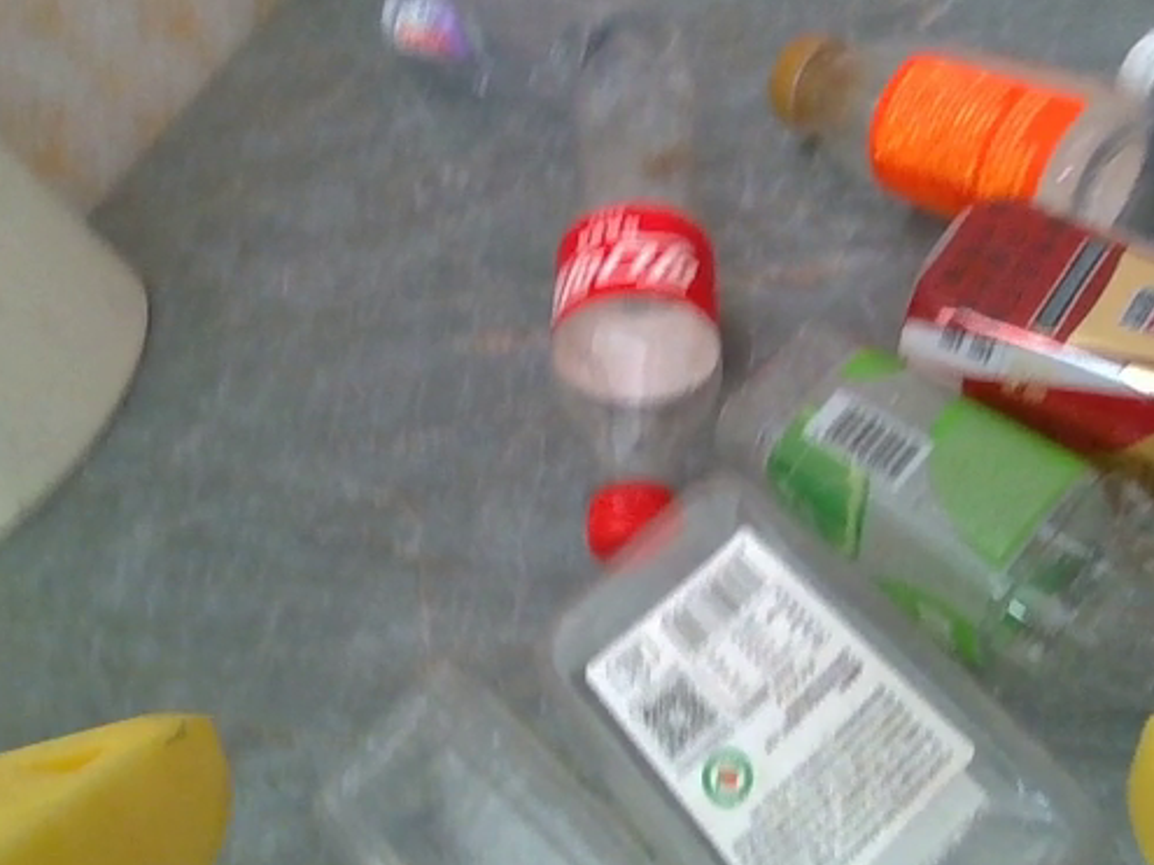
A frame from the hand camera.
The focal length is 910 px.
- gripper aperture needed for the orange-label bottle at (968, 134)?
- 4.9 centimetres
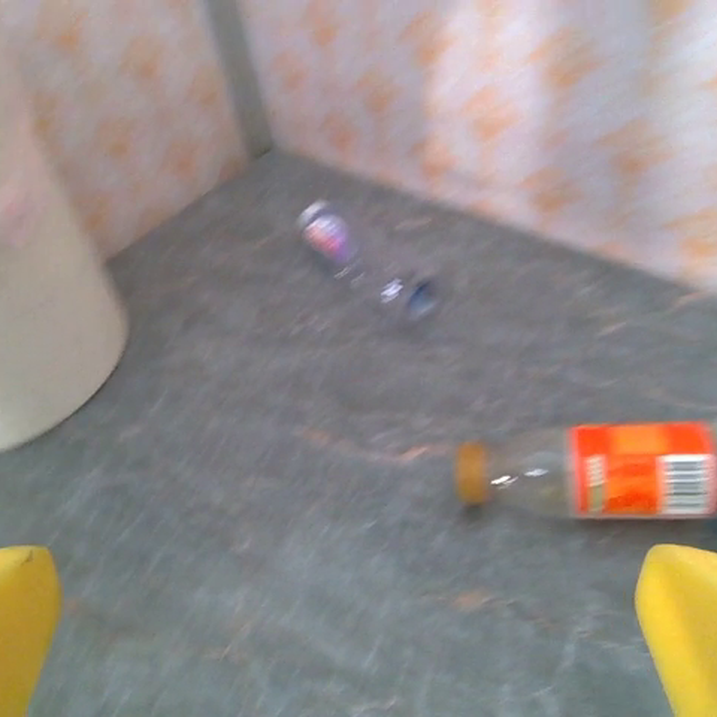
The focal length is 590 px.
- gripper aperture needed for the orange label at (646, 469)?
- 5.3 centimetres
